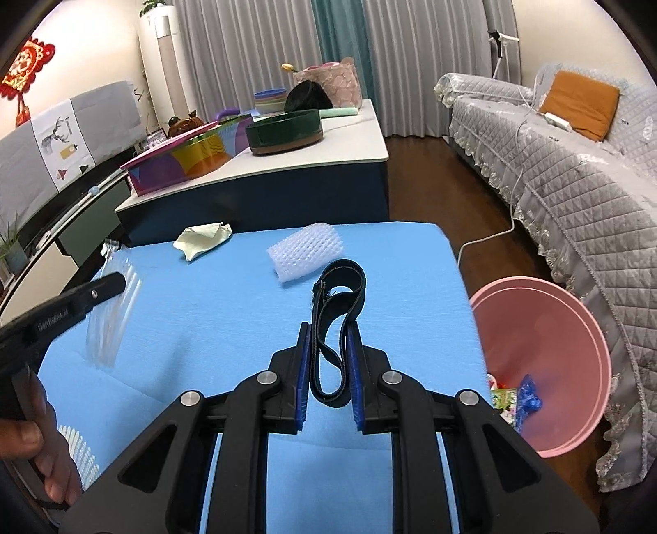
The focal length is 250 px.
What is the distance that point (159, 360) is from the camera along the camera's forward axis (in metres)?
0.237

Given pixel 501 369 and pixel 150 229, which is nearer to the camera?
pixel 501 369

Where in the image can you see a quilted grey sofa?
(575, 173)

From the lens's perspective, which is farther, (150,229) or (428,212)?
(428,212)

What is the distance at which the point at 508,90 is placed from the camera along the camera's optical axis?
1.012 metres

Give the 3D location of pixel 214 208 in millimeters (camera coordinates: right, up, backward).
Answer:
(-194, 104, -392)

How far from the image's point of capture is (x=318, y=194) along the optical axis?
356 millimetres

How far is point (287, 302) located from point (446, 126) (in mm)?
2200

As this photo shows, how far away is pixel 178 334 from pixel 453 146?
1.779 meters

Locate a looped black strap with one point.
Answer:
[343, 288]

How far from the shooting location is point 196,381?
0.707ft

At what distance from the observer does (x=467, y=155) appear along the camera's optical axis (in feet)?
3.780

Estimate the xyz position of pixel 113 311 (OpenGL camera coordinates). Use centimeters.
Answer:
(-17.6, -3.4, -14.8)

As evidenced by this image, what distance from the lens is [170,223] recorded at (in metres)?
0.426

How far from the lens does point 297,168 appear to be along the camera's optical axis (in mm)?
333

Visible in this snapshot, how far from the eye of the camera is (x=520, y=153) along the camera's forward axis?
0.614 metres

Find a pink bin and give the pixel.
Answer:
(542, 370)

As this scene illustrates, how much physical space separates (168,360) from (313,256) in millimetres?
216

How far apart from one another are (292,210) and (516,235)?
88.2 centimetres

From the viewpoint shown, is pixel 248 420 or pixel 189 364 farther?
pixel 189 364
